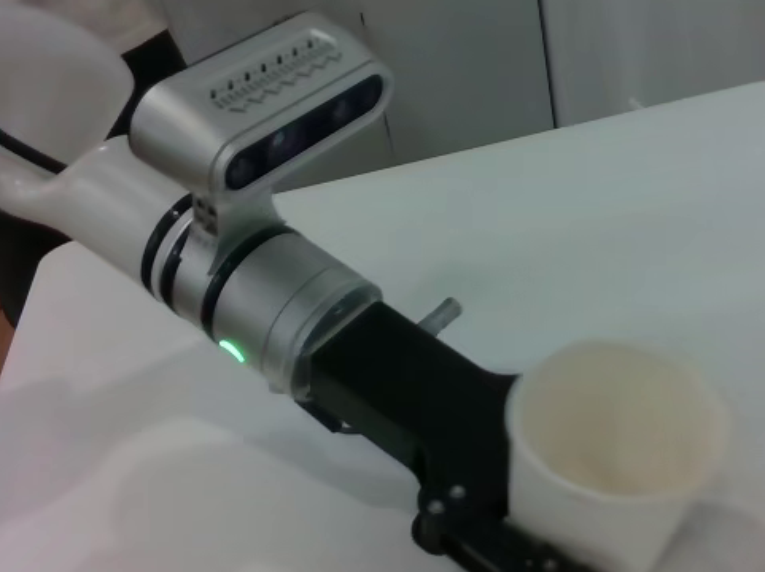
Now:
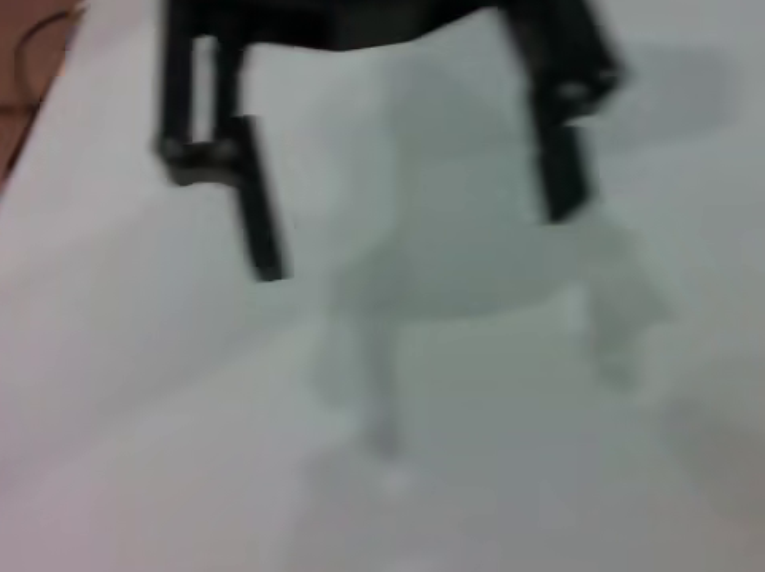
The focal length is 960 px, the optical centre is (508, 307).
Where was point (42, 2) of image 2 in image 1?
out of view
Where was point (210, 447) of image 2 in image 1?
out of view
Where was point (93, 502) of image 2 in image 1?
out of view
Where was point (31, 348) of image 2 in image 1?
out of view
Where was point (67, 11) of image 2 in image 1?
out of view
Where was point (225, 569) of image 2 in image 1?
out of view
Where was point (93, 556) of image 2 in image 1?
out of view
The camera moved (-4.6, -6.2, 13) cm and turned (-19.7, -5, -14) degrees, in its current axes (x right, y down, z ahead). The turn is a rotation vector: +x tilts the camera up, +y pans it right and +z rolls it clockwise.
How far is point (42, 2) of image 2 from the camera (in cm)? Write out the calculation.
Match in image 1: out of view, so can't triangulate
Depth by eye ≈ 169.5 cm
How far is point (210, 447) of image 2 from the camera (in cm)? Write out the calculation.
Match in image 1: out of view, so can't triangulate
Depth by eye ≈ 27.2 cm
